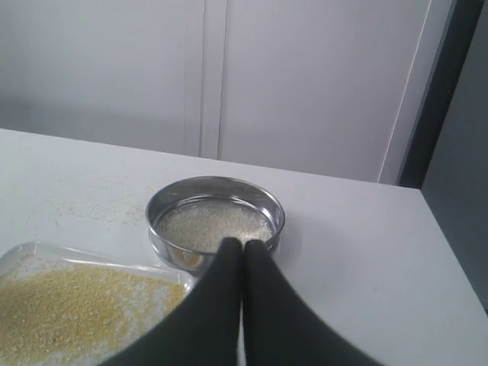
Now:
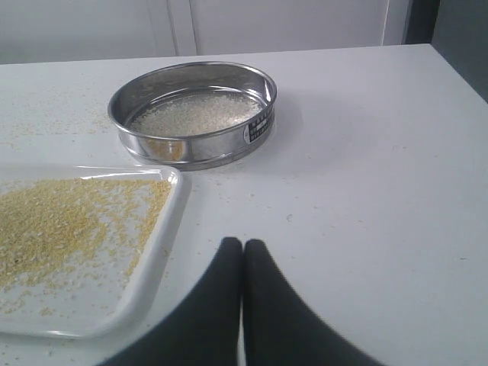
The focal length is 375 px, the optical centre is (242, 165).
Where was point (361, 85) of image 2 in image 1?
[355, 221]
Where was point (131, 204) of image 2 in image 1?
[151, 303]
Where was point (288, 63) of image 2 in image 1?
[297, 185]
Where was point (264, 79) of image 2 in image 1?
[276, 206]
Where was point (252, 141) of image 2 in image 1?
hidden
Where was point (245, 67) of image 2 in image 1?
[262, 190]
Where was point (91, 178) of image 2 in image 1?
[121, 271]
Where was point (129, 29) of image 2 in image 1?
[166, 119]
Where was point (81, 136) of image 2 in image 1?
[116, 225]
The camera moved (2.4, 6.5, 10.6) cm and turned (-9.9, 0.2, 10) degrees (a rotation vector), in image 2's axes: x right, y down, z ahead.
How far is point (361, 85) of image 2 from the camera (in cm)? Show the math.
Match in image 1: (355, 221)
Lens distortion: small
With the camera's turn undone = (355, 221) rotated by (9.9, -0.2, -10) degrees = (355, 136)
Parallax in y = 136 - 85 = 51 px
Pixels from centre = 136 - 165 = -29 px
Depth = (focal length · move down - pixels from centre · move ahead) / parallax = (375 · 6.5 - (-29) · 10.6) / 51 = (2437.5 - (-307.4)) / 51 = 2744.9 / 51 = 53.8 cm
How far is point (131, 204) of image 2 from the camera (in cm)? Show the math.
Match in image 1: (151, 303)
Lens distortion: small
With the camera's turn undone = (151, 303) rotated by (9.9, -0.2, -10) degrees = (173, 246)
Parallax in x = 173 - 131 = 42 px
Pixels from centre = 173 - 242 = -69 px
Depth = (focal length · move right - pixels from centre · move ahead) / parallax = (375 · 2.4 - (-69) · 10.6) / 42 = (900 - (-731.4)) / 42 = 1631.4 / 42 = 38.8 cm
